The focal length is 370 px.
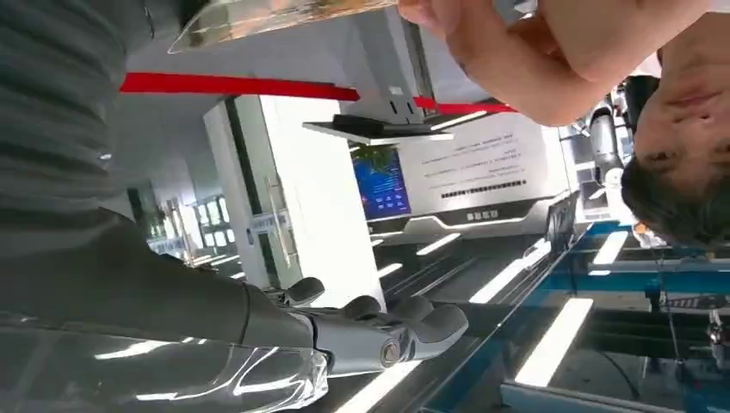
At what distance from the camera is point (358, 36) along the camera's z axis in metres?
1.24

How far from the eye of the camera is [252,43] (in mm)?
2702

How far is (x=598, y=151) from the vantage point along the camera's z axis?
1.58 m

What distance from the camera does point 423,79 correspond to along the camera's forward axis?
181.7 centimetres

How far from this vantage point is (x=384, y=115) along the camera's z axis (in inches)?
48.71

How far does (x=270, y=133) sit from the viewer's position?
10.957ft

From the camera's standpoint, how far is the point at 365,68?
125.3 cm

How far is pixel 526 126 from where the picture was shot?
694.2 centimetres
